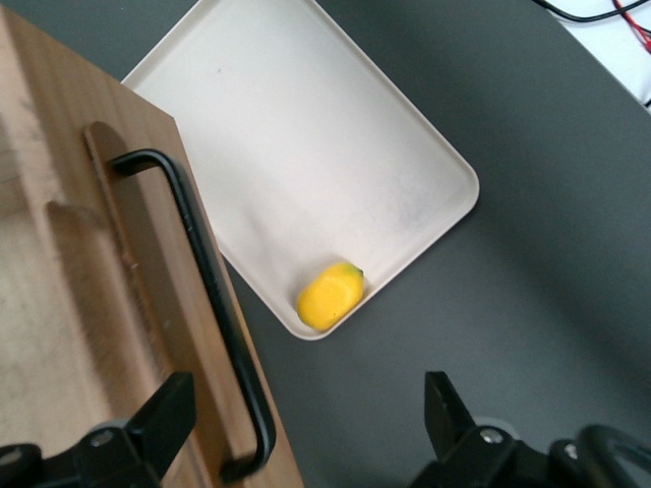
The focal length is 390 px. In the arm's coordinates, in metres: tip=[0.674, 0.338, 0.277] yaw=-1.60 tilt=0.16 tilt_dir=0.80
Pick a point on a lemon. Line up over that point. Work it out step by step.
Lemon: at (336, 292)
Going straight down, the gripper lands at: (351, 290)
Offset right in the image ≈ -0.015 m
Offset up in the image ≈ -0.001 m
Image right, in the arm's axes = (cos(yaw), sin(yaw)) = (cos(-1.60), sin(-1.60)) = (-0.029, -1.000)
Image up, in the arm's axes = (-sin(yaw), cos(yaw)) = (1.000, -0.029)
Move = offset right · image right + offset up · image up = -0.015 · (-0.029, -1.000) + (-0.001) · (1.000, -0.029) = (-0.001, 0.015) m
Goal = tip + move = (0.674, 0.338) + (-0.001, 0.015) = (0.673, 0.353) m
Distance to move = √((-0.001)² + 0.015²) = 0.015 m
Already lined up (within 0.02 m)? 0.015 < 0.02, so yes
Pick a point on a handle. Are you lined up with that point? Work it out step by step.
Handle: at (136, 162)
Going straight down, the gripper lands at: (351, 290)
Offset right in the image ≈ -0.086 m
Offset up in the image ≈ 0.094 m
Image right, in the arm's axes = (cos(yaw), sin(yaw)) = (cos(-1.60), sin(-1.60)) = (-0.029, -1.000)
Image up, in the arm's axes = (-sin(yaw), cos(yaw)) = (1.000, -0.029)
Move = offset right · image right + offset up · image up = -0.086 · (-0.029, -1.000) + 0.094 · (1.000, -0.029) = (0.096, 0.083) m
Goal = tip + move = (0.674, 0.338) + (0.096, 0.083) = (0.770, 0.421) m
Distance to move = √(0.096² + 0.083²) = 0.127 m
Lined up (within 0.02 m)? 0.127 ≥ 0.02, so no
